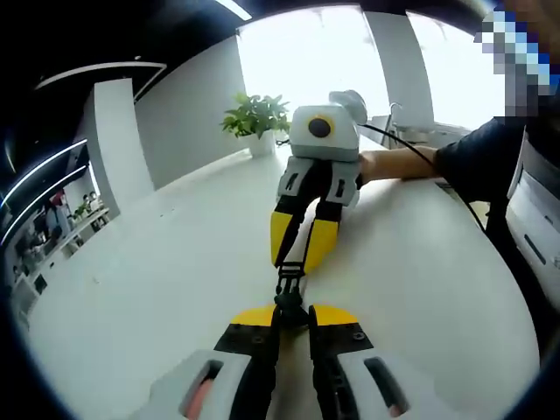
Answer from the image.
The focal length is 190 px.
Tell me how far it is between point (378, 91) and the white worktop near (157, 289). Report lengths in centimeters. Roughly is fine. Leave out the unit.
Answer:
251
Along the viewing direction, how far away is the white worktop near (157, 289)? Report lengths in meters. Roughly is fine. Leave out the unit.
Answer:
0.17
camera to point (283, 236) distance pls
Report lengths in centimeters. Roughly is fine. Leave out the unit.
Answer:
16
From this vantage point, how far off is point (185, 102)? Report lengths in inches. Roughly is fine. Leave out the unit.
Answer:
82
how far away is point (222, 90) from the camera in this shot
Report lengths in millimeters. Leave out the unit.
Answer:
1977
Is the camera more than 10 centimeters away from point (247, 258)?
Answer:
Yes
